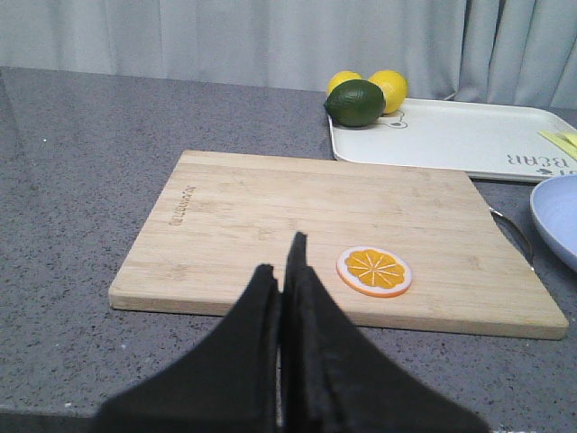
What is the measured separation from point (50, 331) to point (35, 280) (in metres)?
0.058

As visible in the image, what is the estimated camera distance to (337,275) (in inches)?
13.42

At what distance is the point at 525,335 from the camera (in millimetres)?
320

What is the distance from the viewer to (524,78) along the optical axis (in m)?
0.795

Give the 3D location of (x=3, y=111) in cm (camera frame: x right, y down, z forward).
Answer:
(-39.5, -11.7, 61.5)

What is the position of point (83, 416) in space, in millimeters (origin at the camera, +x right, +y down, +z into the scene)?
(-116, 123, 250)

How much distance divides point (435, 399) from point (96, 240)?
1.216ft

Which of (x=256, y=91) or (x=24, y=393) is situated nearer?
(x=24, y=393)

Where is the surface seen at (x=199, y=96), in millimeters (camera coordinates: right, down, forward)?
(-147, -165, 728)

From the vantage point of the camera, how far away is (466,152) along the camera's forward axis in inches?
23.64

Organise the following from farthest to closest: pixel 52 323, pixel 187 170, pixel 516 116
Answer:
pixel 516 116 → pixel 187 170 → pixel 52 323

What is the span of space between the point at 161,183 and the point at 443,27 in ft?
1.783

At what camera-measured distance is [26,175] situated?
1.543 ft

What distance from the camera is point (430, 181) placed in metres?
0.487

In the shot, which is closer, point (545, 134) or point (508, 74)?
point (545, 134)

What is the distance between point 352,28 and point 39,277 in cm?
60.9

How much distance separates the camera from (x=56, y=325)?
30.2cm

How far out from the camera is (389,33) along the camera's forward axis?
75.3cm

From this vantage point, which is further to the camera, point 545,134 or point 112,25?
point 112,25

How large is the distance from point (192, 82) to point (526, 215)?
0.572 metres

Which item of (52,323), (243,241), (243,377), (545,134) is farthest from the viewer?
(545,134)

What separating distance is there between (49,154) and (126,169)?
0.322 feet

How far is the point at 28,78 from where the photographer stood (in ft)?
2.424
